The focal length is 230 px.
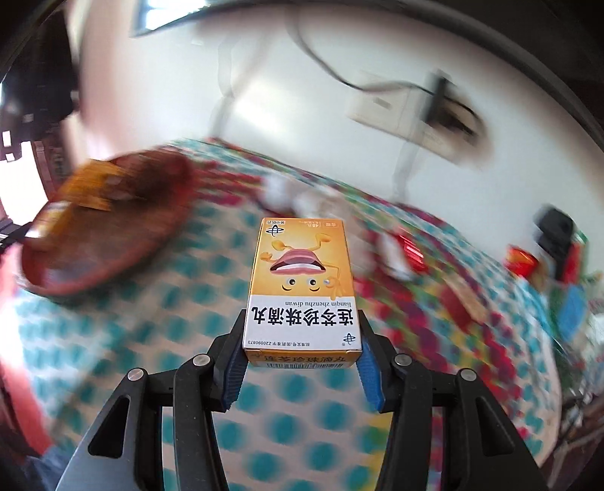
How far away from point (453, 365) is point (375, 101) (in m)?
0.36

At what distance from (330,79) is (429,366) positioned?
0.41 metres

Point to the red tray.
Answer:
[97,260]

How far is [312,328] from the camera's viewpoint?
0.10 meters

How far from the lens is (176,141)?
453mm

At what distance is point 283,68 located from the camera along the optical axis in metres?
0.30

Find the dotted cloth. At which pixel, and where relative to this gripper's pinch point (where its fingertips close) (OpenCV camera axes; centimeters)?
[125, 340], offset (-15.6, 3.7, 2.1)

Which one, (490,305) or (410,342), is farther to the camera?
(490,305)

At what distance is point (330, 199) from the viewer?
239 millimetres

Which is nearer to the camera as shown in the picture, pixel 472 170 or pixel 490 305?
pixel 490 305

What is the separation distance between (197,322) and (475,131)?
42.4 cm

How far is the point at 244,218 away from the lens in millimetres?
268

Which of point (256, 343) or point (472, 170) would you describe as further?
point (472, 170)

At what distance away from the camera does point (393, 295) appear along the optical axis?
0.24 m

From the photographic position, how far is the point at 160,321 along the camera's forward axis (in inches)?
6.80

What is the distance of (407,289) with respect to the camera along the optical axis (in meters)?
0.24

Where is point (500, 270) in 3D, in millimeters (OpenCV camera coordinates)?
(359, 26, 303)

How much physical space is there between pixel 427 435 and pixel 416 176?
0.37m

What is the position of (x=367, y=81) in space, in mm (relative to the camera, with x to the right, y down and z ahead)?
(98, -262, 264)
